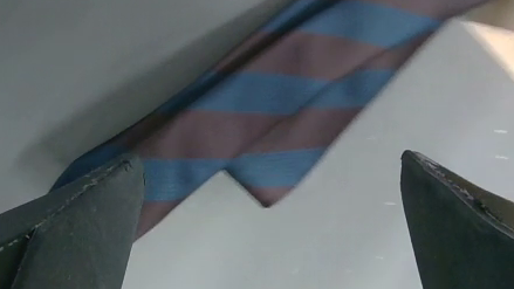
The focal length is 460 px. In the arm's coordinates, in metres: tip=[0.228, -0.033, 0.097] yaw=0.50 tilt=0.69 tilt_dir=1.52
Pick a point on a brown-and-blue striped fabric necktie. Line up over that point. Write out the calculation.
Brown-and-blue striped fabric necktie: pixel (262, 116)
Where the gripper would land: (218, 110)
Error right in the image ≈ 0.021 m
Error up in the image ≈ -0.006 m
Image right, in the arm's axes = (cos(yaw), sin(yaw)) = (cos(0.50), sin(0.50)) = (0.878, 0.479)
Image up, in the arm's axes = (-sin(yaw), cos(yaw)) = (-0.479, 0.878)
Move = error right * image right + error up * image up = 0.021 * (0.878, 0.479) + (-0.006) * (-0.479, 0.878) = (0.021, 0.005) m
Goal = tip + move = (0.228, -0.033) + (0.021, 0.005) = (0.249, -0.028) m
Length of the move = sqrt(0.021^2 + 0.005^2) = 0.022 m
Lined up before the move (within 0.02 m)? 0.022 >= 0.02, so no
